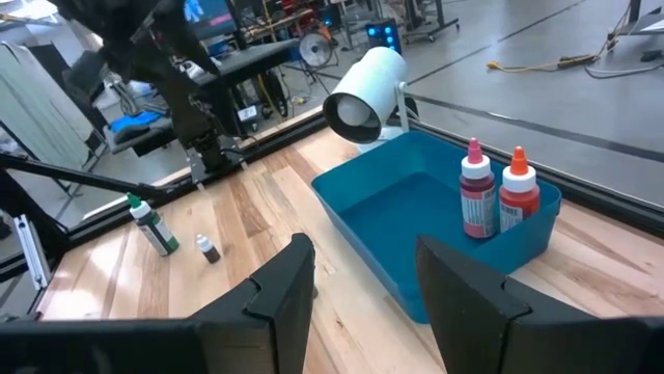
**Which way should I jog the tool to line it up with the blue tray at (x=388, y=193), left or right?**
right

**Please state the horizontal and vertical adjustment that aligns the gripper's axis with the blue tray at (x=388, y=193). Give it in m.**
0.074 m to the right / 0.136 m down

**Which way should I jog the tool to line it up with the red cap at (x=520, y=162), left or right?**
right

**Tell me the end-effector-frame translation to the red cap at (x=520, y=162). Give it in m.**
0.160 m to the right / 0.030 m down / 0.201 m forward

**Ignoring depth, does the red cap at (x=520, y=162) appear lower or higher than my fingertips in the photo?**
higher

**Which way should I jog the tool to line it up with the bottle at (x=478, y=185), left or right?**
right

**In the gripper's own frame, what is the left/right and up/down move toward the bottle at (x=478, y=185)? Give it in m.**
0.140 m to the right / 0.064 m down

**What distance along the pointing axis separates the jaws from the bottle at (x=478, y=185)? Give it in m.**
around 0.234 m

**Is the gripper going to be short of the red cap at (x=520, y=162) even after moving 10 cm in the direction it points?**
yep

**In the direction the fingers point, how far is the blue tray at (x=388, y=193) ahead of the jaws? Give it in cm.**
around 39.4 cm

